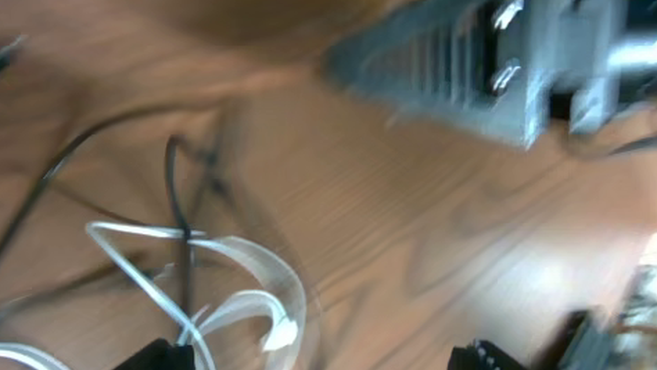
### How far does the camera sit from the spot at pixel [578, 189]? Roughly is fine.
0.63 m

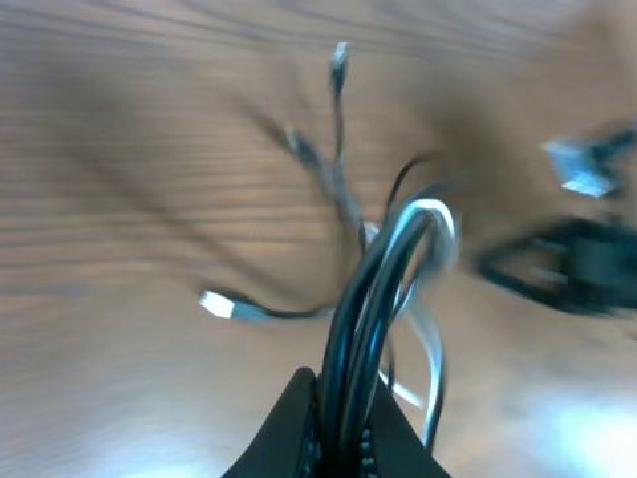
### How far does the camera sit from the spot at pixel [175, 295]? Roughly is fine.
0.32 m

